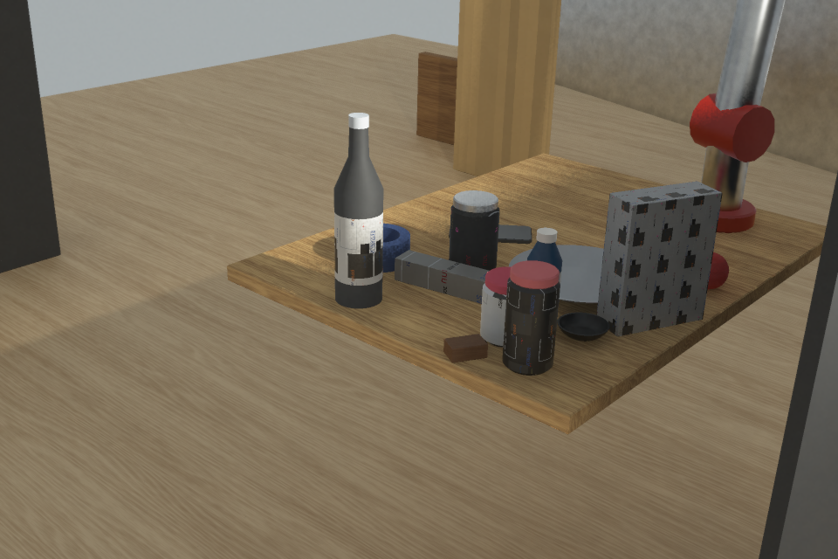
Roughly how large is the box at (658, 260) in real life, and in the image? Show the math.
Real size: about 22.1 cm
Opposite edges: (651, 329), (666, 185)
Size in the image = sqrt((666 - 651)^2 + (329 - 185)^2) = 145 px
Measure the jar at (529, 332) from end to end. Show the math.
Real size: about 15.8 cm
Opposite edges: (526, 375), (535, 261)
Size in the image = sqrt((535 - 526)^2 + (375 - 261)^2) = 114 px
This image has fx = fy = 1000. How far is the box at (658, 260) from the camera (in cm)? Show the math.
Depth = focal length * real size / size in the image = 1000 * 22.1 / 145 = 152.4 cm
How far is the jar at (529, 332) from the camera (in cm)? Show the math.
Depth = focal length * real size / size in the image = 1000 * 15.8 / 114 = 138.6 cm
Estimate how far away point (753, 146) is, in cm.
186.9
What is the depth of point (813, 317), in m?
1.029
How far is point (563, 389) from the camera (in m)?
1.366
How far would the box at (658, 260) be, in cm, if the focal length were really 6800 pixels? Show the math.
Depth = focal length * real size / size in the image = 6800 * 22.1 / 145 = 1036.4 cm
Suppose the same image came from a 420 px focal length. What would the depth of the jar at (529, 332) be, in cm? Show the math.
Depth = focal length * real size / size in the image = 420 * 15.8 / 114 = 58.2 cm
